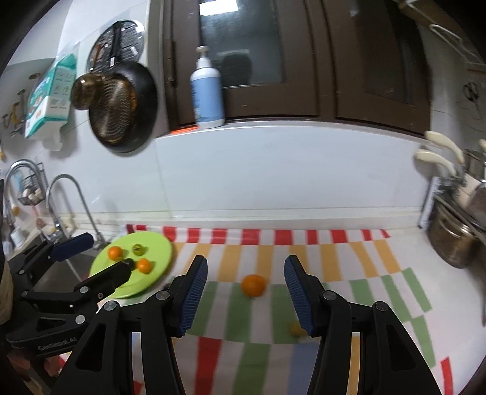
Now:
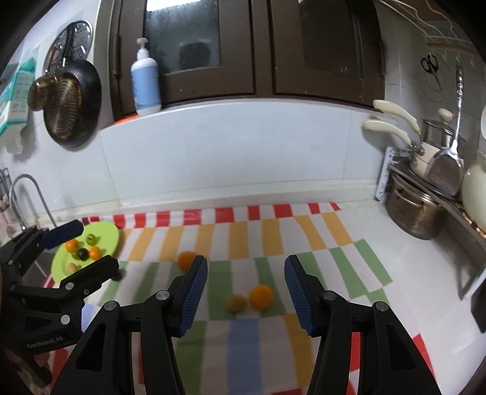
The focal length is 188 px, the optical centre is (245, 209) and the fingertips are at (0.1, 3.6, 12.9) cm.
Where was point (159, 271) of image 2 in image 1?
[218, 292]
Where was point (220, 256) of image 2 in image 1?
[281, 280]
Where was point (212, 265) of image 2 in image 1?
[275, 289]
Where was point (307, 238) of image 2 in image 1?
[361, 265]
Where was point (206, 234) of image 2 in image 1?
[265, 255]
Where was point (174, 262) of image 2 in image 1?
[235, 283]
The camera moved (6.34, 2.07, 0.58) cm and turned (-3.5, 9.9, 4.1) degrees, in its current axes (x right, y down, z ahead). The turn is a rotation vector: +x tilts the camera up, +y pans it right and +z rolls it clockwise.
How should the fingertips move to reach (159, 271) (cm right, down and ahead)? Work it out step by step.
In image 1: (218, 292)
Lens distortion: too large to triangulate
Depth by eye ≈ 29.7 cm
Right of the camera ≈ -15.5 cm
Down from the camera ≈ 11.2 cm
From the fingertips = (right, down, depth) − fingertips = (-15.5, 11.2, 29.7) − (0.1, 3.6, 12.9) = (-15.6, 7.6, 16.8) cm
Is that point where the fingertips would close? no
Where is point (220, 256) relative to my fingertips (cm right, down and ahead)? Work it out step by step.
In image 1: (281, 280)
Lens distortion: too large to triangulate
Depth by eye ≈ 33.0 cm
Right of the camera ≈ -4.5 cm
Down from the camera ≈ 8.6 cm
From the fingertips = (right, down, depth) − fingertips = (-4.5, 8.6, 33.0) − (0.1, 3.6, 12.9) = (-4.6, 5.0, 20.1) cm
Is that point where the fingertips would close? no
